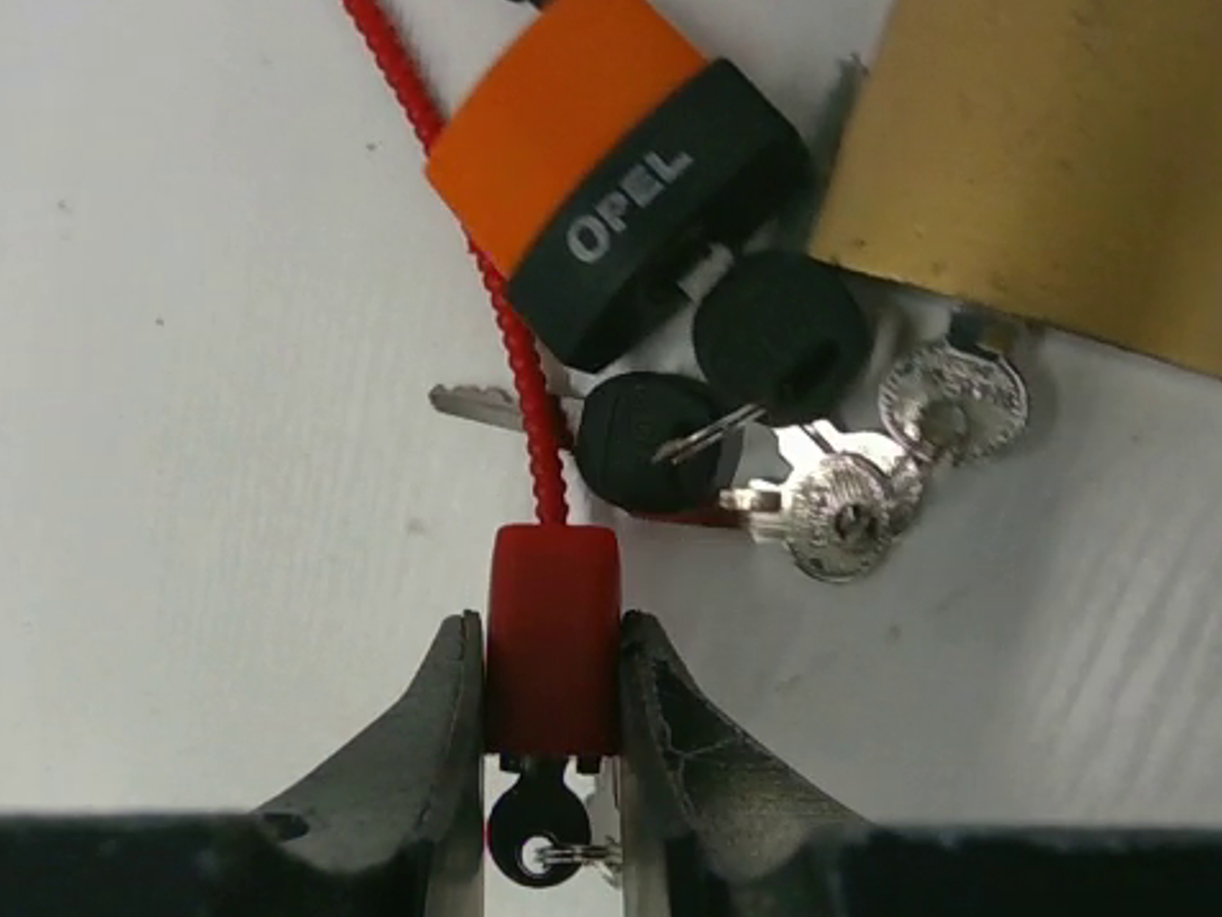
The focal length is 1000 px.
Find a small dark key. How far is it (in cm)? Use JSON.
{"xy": [634, 413], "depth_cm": 15.3}
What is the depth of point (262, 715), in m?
0.202
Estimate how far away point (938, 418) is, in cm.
13.6
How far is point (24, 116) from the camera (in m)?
0.208
